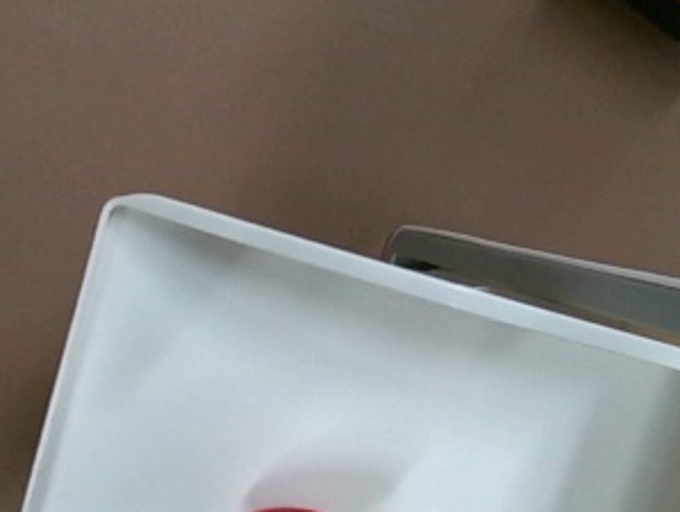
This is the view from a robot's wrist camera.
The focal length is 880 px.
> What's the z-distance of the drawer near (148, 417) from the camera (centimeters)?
22.0 cm
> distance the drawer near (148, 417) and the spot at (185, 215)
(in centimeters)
5.8 cm
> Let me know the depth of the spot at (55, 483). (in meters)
0.215 m
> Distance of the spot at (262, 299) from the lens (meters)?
0.225 m
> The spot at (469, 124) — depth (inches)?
15.6 in
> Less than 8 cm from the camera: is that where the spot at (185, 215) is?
No
